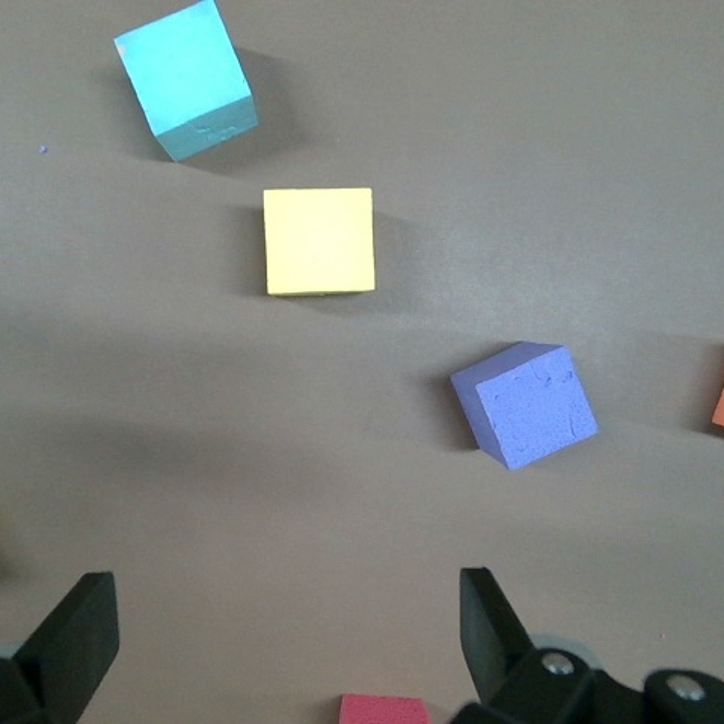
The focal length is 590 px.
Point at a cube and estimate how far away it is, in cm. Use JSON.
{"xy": [181, 64], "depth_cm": 33.2}
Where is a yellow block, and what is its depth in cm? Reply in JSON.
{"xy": [319, 237], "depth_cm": 34.1}
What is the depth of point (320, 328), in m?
0.405
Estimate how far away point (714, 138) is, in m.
0.404
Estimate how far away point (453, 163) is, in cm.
39.9
